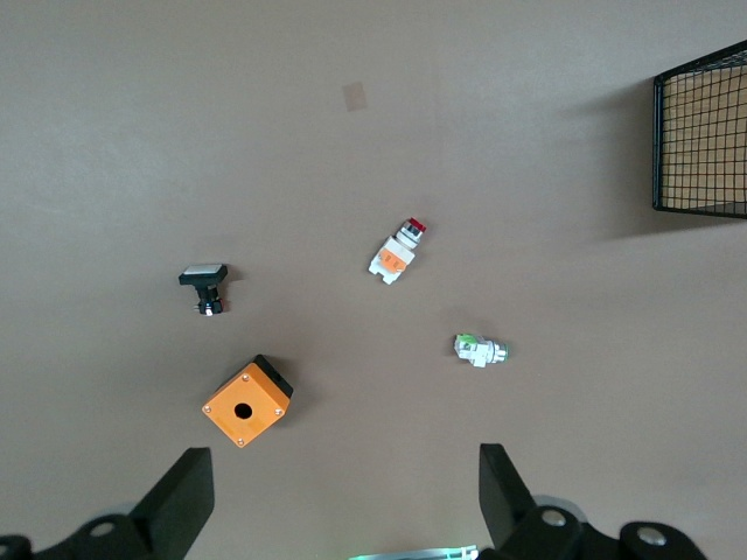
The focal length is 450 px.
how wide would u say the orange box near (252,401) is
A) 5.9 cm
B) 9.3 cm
B
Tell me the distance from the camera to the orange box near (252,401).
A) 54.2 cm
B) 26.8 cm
A
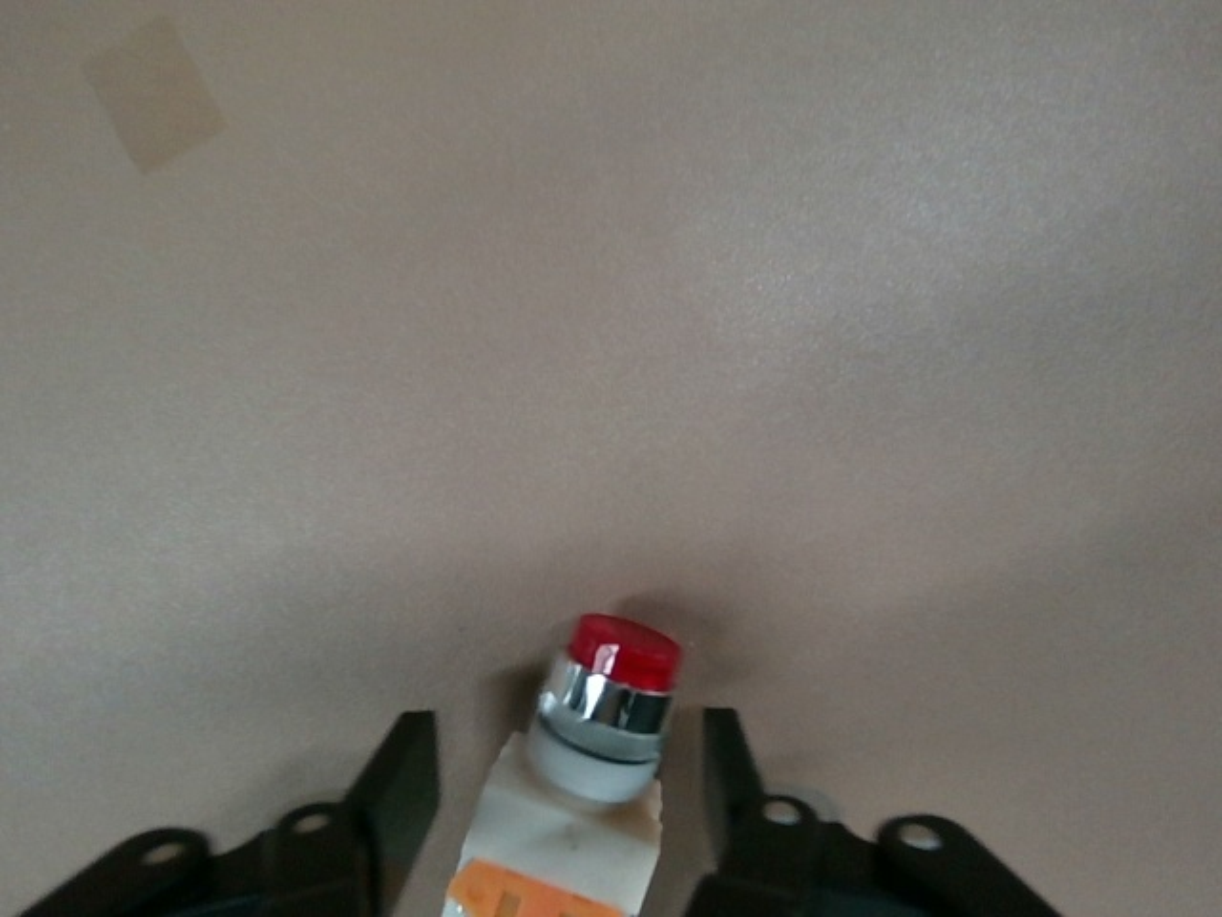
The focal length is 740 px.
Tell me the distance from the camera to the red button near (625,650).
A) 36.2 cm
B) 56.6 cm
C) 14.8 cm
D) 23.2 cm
C
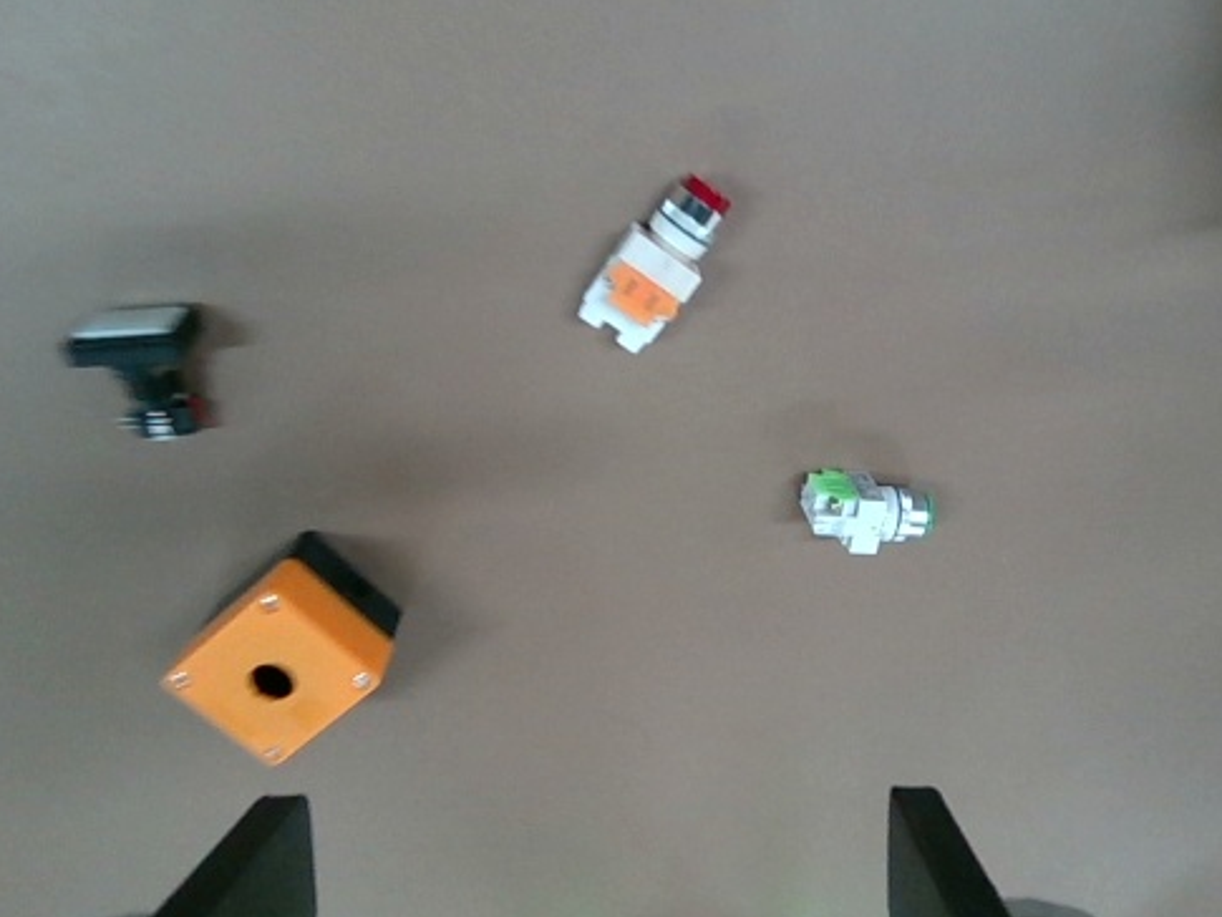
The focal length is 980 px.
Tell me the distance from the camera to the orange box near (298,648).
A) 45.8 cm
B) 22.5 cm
A
